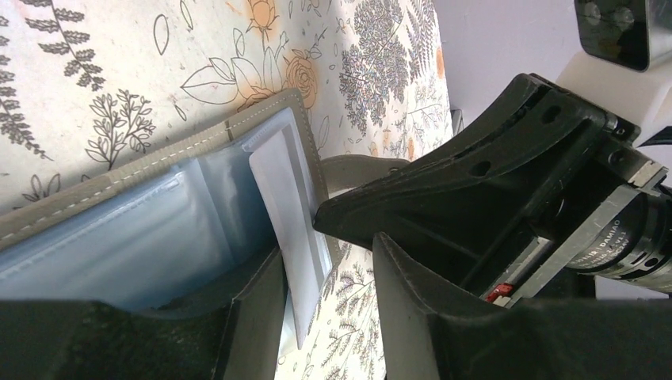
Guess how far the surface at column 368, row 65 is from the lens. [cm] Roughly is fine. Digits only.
24
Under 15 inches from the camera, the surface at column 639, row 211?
yes
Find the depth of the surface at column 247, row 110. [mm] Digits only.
135
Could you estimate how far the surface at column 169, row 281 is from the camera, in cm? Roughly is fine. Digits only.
10
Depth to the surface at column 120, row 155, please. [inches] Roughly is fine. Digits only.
4
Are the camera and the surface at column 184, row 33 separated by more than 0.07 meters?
yes
